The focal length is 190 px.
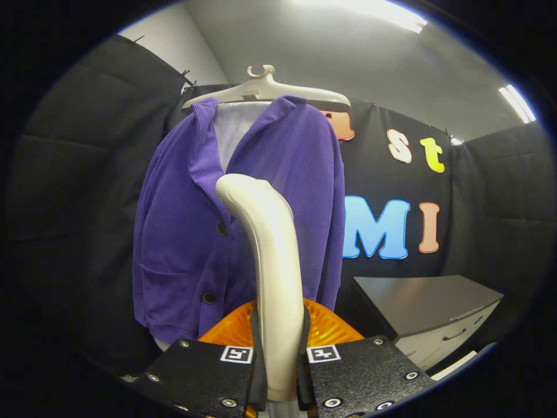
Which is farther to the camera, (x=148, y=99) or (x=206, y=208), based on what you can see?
(x=148, y=99)

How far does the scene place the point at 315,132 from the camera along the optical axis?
276 millimetres

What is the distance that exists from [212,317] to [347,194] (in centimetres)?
73.0

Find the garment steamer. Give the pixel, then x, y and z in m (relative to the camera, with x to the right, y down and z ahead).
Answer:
(268, 243), at (-0.006, 0.025, 0.118)

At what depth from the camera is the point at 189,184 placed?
276 millimetres

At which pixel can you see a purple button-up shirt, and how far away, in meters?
[181,232], 0.275 meters

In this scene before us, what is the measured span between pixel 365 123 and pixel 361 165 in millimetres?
301

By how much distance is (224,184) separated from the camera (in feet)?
0.459

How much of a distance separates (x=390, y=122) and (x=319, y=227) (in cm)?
101.8

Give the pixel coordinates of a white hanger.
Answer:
(266, 90)

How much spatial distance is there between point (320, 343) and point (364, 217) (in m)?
0.778

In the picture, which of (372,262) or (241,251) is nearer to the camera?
(241,251)

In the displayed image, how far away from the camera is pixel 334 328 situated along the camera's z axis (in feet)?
0.268

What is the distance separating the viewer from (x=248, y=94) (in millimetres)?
330

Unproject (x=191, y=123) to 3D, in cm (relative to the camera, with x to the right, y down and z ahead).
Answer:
(-15.9, -18.0, 29.0)

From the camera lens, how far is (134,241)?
1.009 feet

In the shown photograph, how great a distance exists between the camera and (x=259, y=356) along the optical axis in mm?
59

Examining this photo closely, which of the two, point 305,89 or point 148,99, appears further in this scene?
point 148,99

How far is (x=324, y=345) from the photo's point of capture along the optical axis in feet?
0.221

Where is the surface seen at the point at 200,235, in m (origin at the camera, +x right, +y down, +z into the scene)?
(-0.117, 0.046, 0.266)
